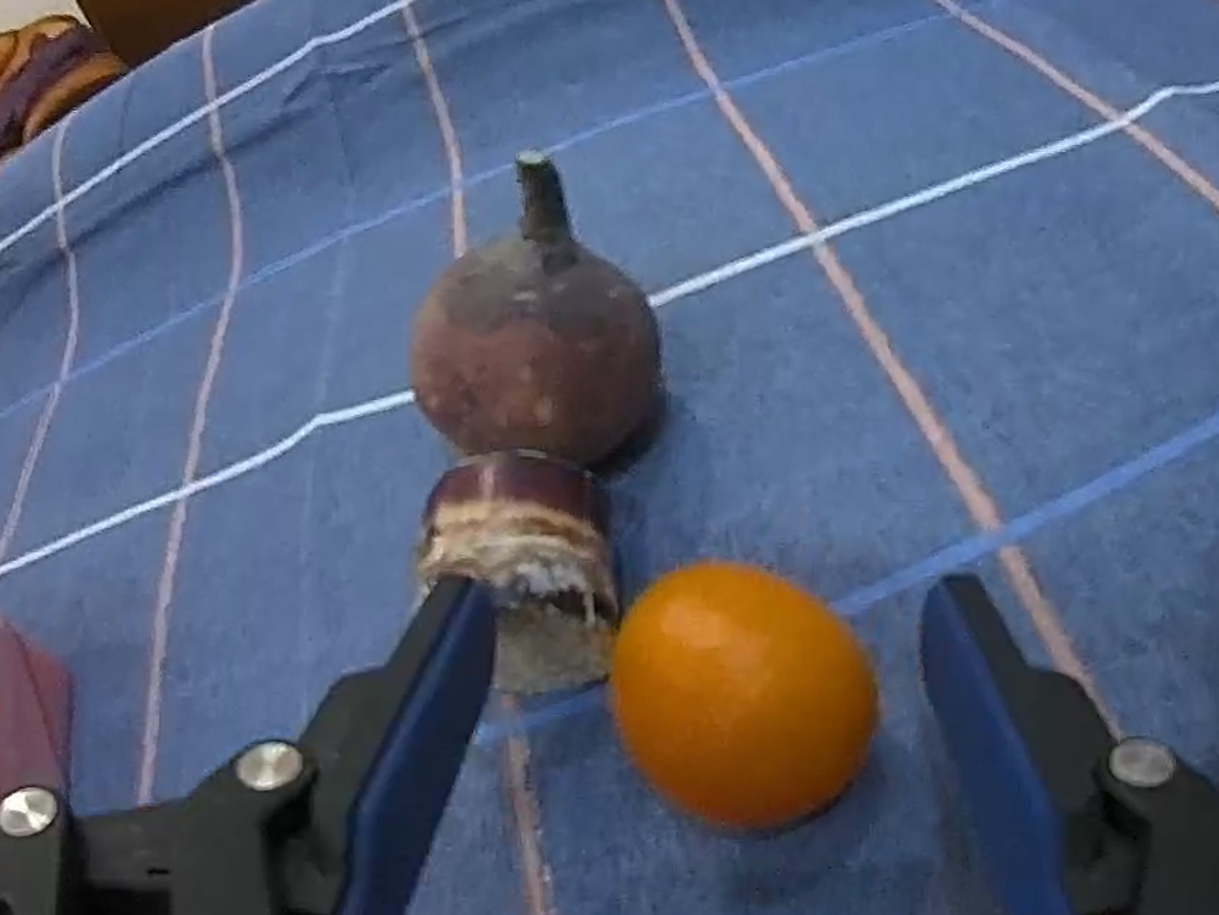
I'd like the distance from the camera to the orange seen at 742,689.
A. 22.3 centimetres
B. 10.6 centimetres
B
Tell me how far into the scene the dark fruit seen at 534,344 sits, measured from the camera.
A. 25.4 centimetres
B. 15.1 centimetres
B
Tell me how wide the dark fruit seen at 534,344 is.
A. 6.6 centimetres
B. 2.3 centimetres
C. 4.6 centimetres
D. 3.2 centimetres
C
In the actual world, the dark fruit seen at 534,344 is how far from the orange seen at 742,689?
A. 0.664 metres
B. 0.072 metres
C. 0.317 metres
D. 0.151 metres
B
